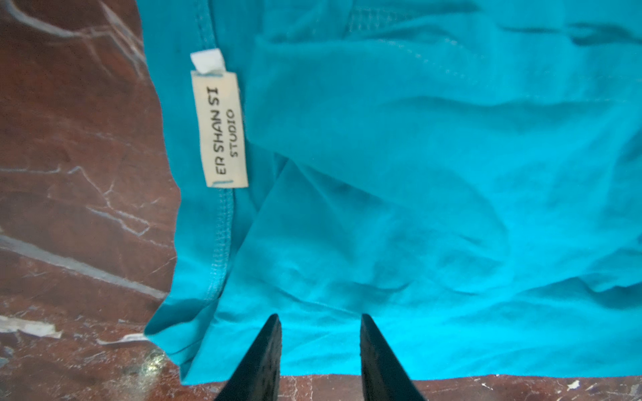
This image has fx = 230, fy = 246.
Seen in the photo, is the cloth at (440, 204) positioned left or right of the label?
Right.
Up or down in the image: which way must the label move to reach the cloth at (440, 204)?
Down.
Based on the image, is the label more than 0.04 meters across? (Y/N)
N.
